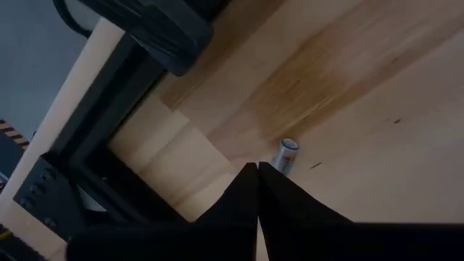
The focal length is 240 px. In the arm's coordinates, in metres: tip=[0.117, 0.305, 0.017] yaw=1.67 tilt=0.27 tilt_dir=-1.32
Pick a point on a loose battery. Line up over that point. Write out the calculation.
Loose battery: pixel (286, 154)
Going straight down, the gripper lands at: (260, 157)
Offset right in the picture ~ 0.013 m
Offset up in the picture ~ 0.005 m
Picture right, in the arm's axes = (cos(yaw), sin(yaw)) = (cos(1.67), sin(1.67)) = (-0.099, 0.995)
Picture up, in the arm's axes = (-sin(yaw), cos(yaw)) = (-0.995, -0.099)
Move = offset right * picture right + offset up * picture up = 0.013 * (-0.099, 0.995) + 0.005 * (-0.995, -0.099) = (-0.006, 0.012) m
Goal = tip + move = (0.117, 0.305) + (-0.006, 0.012) = (0.111, 0.317) m
Distance to move = sqrt((-0.006)**2 + 0.012**2) = 0.013 m
Already lined up (within 0.02 m)? 0.013 < 0.02, so yes
